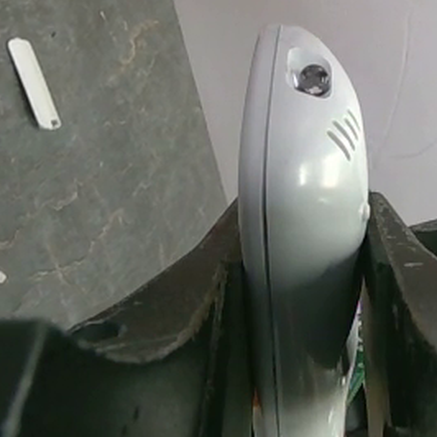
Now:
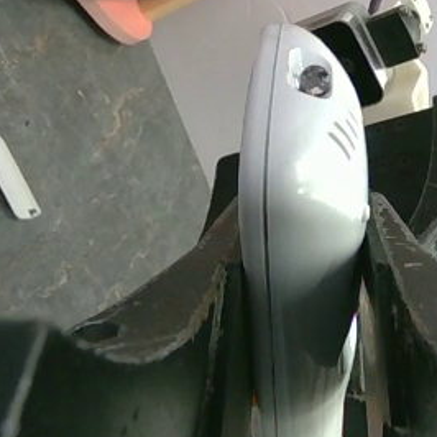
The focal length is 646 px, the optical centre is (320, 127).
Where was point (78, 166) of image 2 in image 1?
[95, 87]
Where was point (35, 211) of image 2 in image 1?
[56, 122]
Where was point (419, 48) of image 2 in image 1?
moved
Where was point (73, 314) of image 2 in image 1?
[80, 231]
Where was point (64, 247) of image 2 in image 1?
[78, 164]
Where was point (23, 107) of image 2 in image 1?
[51, 18]
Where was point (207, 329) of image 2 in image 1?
on the gripper
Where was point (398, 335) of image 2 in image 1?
on the gripper
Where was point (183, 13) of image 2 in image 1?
out of view
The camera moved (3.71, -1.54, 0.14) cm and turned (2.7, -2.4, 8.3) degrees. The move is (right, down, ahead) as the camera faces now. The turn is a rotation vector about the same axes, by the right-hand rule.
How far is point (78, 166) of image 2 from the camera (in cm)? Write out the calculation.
Same point in image 1: (95, 87)
Lens distortion: small
With the camera's turn undone = (95, 87) rotated by (-2.7, 2.4, -8.3) degrees = (124, 148)
Parallax in x = 124 - 78 = 46 px
Pixels from centre = 124 - 320 = -196 px
Depth = (focal length · move right - pixels from centre · move ahead) / parallax = (646 · 3.71 - (-196) · 0.14) / 46 = (2396.66 - (-27.44)) / 46 = 2424.1 / 46 = 52.7 cm
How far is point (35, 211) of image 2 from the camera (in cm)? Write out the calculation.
Same point in image 1: (56, 122)
Lens distortion: small
With the camera's turn undone = (56, 122) rotated by (-2.7, 2.4, -8.3) degrees = (91, 188)
Parallax in x = 91 - 35 = 56 px
Pixels from centre = 91 - 320 = -229 px
Depth = (focal length · move right - pixels from centre · move ahead) / parallax = (646 · 3.71 - (-229) · 0.14) / 56 = (2396.66 - (-32.06)) / 56 = 2428.72 / 56 = 43.4 cm
